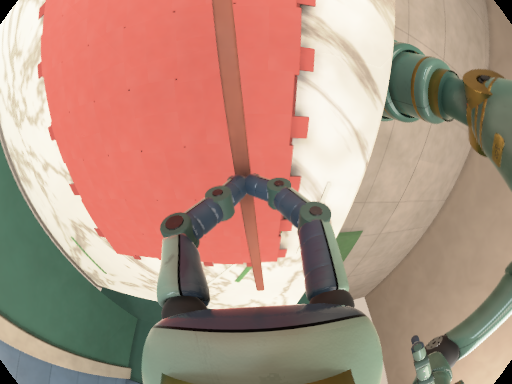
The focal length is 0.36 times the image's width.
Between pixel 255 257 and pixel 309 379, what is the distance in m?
0.120

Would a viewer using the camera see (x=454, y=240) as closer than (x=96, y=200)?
No

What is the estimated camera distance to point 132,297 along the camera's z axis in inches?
70.00

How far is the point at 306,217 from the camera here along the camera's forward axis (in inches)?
2.39

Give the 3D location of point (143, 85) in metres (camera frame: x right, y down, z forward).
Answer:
(-0.150, -0.142, 0.185)

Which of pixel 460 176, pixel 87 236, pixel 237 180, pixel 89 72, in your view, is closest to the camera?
pixel 237 180

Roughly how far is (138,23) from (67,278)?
162.3 cm

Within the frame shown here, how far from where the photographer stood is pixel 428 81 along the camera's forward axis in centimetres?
21.1

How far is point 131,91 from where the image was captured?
7.34 inches

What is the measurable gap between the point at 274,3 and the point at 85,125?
1.096ft

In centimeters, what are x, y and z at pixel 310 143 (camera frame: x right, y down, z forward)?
(8.7, -7.7, 27.8)

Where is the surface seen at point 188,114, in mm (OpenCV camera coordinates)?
(-89, -102, 217)

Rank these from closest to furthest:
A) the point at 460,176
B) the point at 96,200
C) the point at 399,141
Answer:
the point at 96,200, the point at 399,141, the point at 460,176

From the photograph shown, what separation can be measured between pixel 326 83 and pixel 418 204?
80.62 inches

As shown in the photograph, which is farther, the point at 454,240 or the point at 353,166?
the point at 454,240

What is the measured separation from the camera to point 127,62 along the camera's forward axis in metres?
0.161

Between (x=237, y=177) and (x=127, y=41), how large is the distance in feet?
0.845

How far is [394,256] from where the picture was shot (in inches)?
79.54

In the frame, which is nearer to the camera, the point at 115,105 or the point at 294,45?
the point at 294,45

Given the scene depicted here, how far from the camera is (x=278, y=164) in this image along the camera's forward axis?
0.267 metres

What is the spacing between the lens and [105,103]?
0.617 feet

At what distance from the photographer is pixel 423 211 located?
1501 millimetres

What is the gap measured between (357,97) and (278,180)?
0.832 feet
